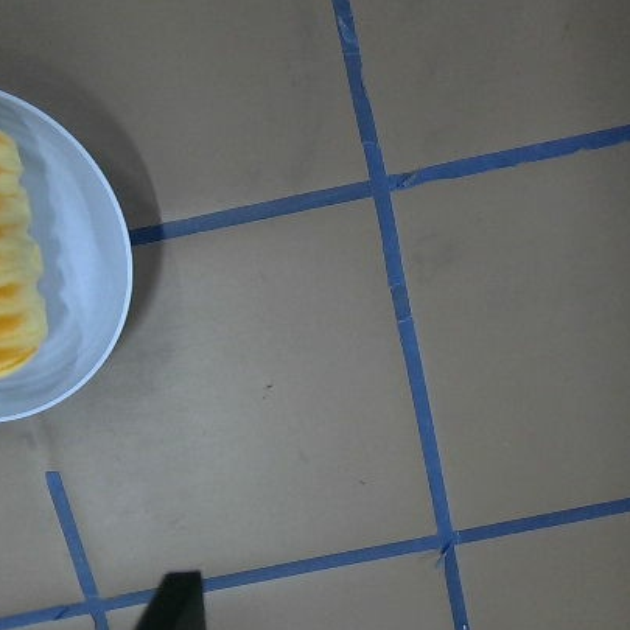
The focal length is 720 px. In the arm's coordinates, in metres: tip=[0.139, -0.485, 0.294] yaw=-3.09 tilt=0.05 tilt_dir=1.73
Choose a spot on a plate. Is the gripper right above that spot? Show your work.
Plate: pixel (77, 221)
Spot straight below the gripper: (383, 339)
Gap right in the picture ~ -0.183 m
Gap up in the picture ~ 0.078 m
Picture right, in the arm's axes = (cos(yaw), sin(yaw)) = (cos(-3.09), sin(-3.09)) = (-0.999, -0.052)
Picture up, in the arm's axes = (-sin(yaw), cos(yaw)) = (0.052, -0.999)
Move = gap right * picture right + gap up * picture up = -0.183 * (-0.999, -0.052) + 0.078 * (0.052, -0.999) = (0.187, -0.068) m
New position = tip + move = (0.139, -0.485) + (0.187, -0.068) = (0.326, -0.553) m
Distance to move = sqrt(0.187**2 + (-0.068)**2) = 0.199 m
Lined up (within 0.02 m)? 0.199 >= 0.02, so no
